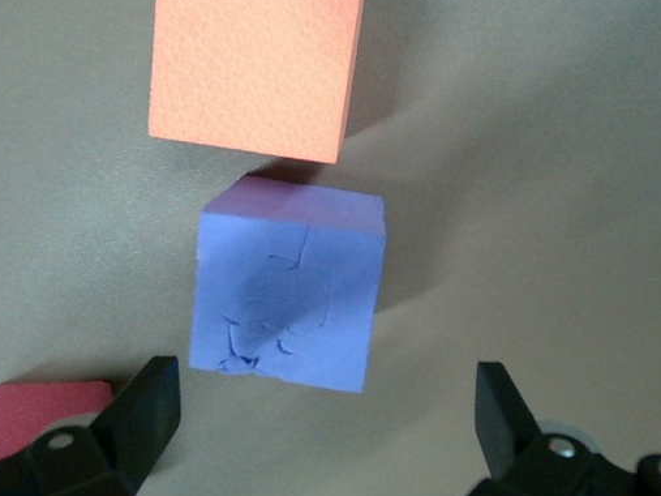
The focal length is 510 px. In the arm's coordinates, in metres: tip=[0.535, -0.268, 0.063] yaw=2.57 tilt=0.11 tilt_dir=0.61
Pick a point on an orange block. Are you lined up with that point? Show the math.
Orange block: pixel (256, 34)
Going straight down, the gripper lands at: (331, 369)
Error right in the picture ~ -0.019 m
Error up in the picture ~ 0.110 m
Picture right, in the arm's axes = (cos(yaw), sin(yaw)) = (cos(2.57), sin(2.57)) = (-0.841, 0.541)
Picture up, in the arm's axes = (-sin(yaw), cos(yaw)) = (-0.541, -0.841)
Move = error right * picture right + error up * picture up = -0.019 * (-0.841, 0.541) + 0.110 * (-0.541, -0.841) = (-0.044, -0.103) m
Target = tip + move = (0.535, -0.268) + (-0.044, -0.103) = (0.491, -0.371) m
Distance to move = sqrt((-0.044)**2 + (-0.103)**2) = 0.112 m
Lined up (within 0.02 m)? 0.112 >= 0.02, so no
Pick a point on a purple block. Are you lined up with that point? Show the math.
Purple block: pixel (291, 255)
Going straight down, the gripper lands at: (331, 369)
Error right in the picture ~ -0.012 m
Error up in the picture ~ 0.041 m
Picture right, in the arm's axes = (cos(yaw), sin(yaw)) = (cos(2.57), sin(2.57)) = (-0.841, 0.541)
Picture up, in the arm's axes = (-sin(yaw), cos(yaw)) = (-0.541, -0.841)
Move = error right * picture right + error up * picture up = -0.012 * (-0.841, 0.541) + 0.041 * (-0.541, -0.841) = (-0.012, -0.041) m
Target = tip + move = (0.535, -0.268) + (-0.012, -0.041) = (0.523, -0.309) m
Distance to move = sqrt((-0.012)**2 + (-0.041)**2) = 0.043 m
Lined up (within 0.02 m)? 0.043 >= 0.02, so no
